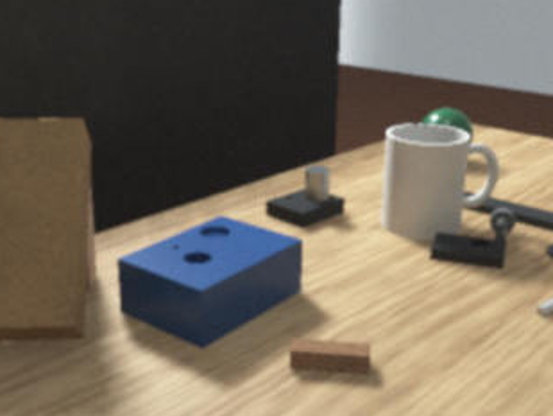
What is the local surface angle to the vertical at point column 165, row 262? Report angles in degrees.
90
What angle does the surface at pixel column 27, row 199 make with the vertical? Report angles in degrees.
40
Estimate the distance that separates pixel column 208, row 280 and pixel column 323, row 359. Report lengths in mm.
98
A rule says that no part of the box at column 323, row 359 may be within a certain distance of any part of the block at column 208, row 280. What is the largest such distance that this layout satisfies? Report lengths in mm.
54
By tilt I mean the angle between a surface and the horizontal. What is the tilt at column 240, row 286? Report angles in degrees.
90
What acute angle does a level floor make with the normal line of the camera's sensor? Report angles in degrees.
20
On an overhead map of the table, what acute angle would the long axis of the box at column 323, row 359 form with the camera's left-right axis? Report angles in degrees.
6
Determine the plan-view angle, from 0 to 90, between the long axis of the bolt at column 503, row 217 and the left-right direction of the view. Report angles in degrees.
72
